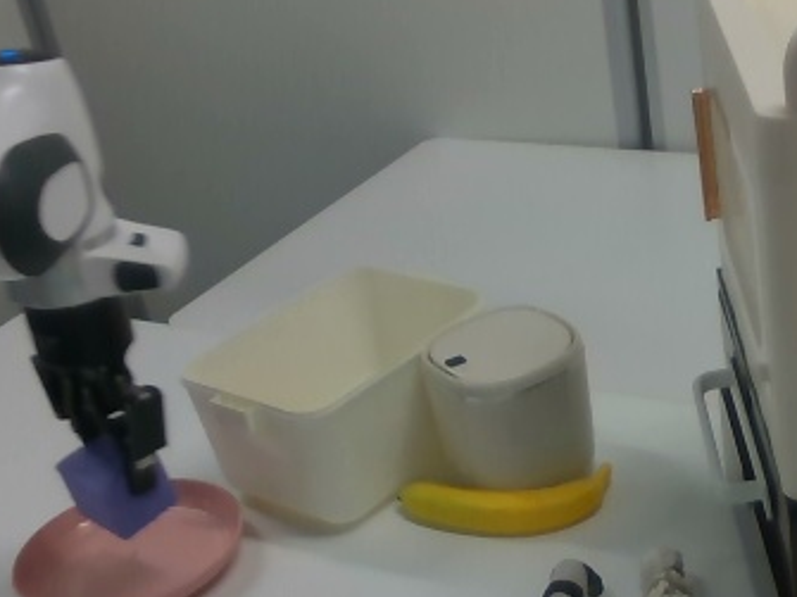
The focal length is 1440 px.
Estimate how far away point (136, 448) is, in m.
1.141
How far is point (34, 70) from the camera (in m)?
0.992
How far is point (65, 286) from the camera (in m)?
1.065
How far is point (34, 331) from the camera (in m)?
1.104
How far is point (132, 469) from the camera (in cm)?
117.0
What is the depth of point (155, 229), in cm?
111.5
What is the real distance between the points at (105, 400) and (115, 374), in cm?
2.8
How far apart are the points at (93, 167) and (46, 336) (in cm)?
13.6
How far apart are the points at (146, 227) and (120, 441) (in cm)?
17.2
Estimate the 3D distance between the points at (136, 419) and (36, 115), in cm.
24.3
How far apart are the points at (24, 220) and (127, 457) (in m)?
0.262
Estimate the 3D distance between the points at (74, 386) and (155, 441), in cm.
7.8
